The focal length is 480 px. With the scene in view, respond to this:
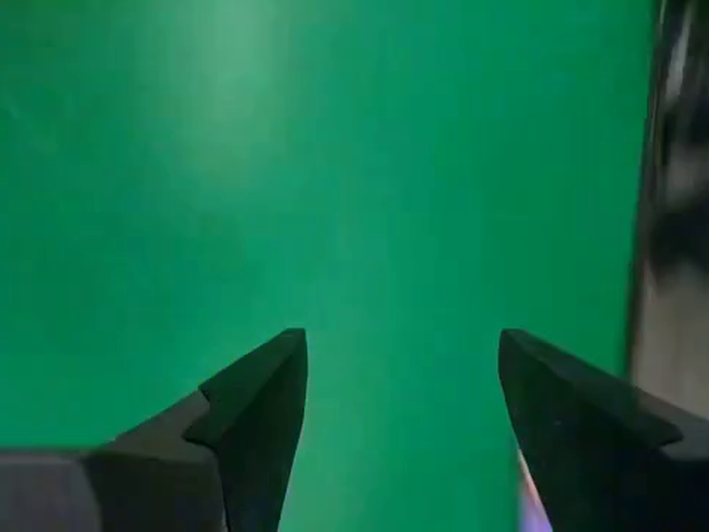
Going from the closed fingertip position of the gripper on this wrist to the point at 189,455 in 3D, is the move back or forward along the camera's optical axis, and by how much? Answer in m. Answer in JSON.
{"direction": "back", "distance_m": 0.053}

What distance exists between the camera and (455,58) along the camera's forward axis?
0.295m

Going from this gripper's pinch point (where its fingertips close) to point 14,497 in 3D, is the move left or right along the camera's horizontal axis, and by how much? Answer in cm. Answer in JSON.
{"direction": "left", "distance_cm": 3.8}

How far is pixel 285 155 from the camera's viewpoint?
0.267 metres

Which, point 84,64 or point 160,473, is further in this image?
point 84,64

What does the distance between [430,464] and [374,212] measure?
0.535 ft

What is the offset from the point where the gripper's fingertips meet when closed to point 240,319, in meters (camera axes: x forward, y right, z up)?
(0.154, -0.075, -0.010)

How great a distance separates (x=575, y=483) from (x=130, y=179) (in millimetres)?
239

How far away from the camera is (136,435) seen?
6.2 centimetres

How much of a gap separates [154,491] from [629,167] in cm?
37.8

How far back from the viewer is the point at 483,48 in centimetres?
30.0

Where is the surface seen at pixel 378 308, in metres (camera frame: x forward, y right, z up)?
(0.287, 0.015, -0.025)

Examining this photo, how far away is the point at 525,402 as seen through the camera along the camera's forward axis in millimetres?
92

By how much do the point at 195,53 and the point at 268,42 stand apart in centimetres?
3.9

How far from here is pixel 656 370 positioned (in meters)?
0.357

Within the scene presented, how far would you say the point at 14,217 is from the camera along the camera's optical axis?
23.0cm

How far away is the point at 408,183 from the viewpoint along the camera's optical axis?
0.289m

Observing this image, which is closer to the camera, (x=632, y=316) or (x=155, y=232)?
(x=155, y=232)

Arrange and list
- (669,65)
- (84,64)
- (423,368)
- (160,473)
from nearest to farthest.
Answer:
(160,473) → (84,64) → (423,368) → (669,65)

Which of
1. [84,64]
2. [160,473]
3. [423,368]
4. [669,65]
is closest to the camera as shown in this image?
[160,473]

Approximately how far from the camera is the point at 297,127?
0.268 meters

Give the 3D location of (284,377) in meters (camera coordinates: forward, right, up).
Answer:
(0.085, -0.012, -0.020)

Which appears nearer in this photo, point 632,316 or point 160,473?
point 160,473

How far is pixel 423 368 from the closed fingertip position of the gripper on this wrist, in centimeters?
19.5

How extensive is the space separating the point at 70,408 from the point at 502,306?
0.255 meters

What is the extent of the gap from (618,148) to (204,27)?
28.2 centimetres

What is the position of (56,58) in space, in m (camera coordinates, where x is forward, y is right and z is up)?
(0.233, -0.143, 0.100)
